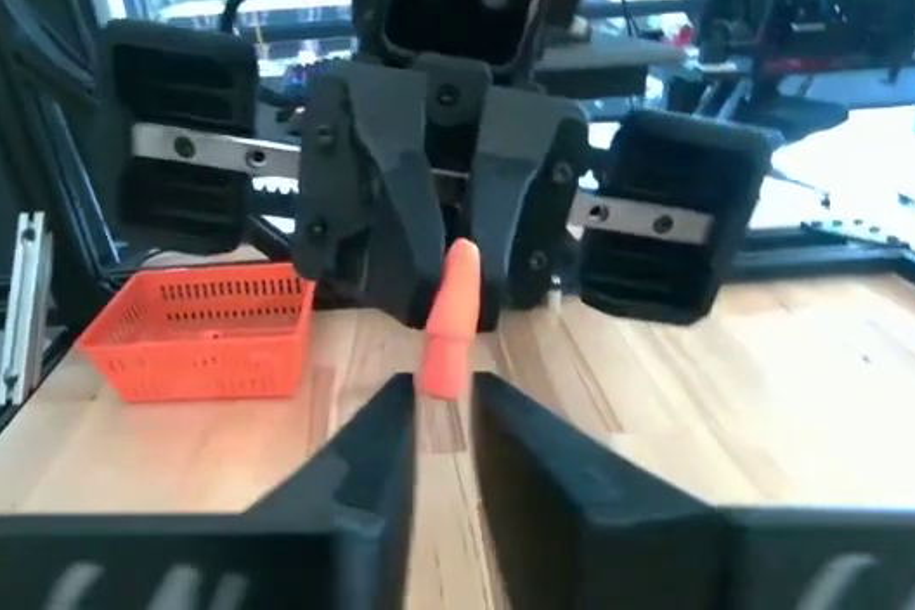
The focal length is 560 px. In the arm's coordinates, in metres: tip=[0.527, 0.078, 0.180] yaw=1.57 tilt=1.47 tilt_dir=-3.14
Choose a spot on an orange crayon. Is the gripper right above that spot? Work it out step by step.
Orange crayon: at (449, 324)
Spot straight below the gripper: (450, 394)
Offset right in the picture: about 0.001 m
Offset up in the picture: about 0.011 m
Picture right, in the arm's axes = (cos(yaw), sin(yaw)) = (cos(1.57), sin(1.57)) = (0.001, 1.000)
Picture up, in the arm's axes = (-sin(yaw), cos(yaw)) = (-1.000, 0.001)
Move = offset right * picture right + offset up * picture up = 0.001 * (0.001, 1.000) + 0.011 * (-1.000, 0.001) = (-0.011, 0.001) m
Goal = tip + move = (0.527, 0.078) + (-0.011, 0.001) = (0.516, 0.079) m
Distance to move = sqrt((-0.011)^2 + 0.001^2) = 0.011 m
Lined up (within 0.02 m)? 0.011 < 0.02, so yes
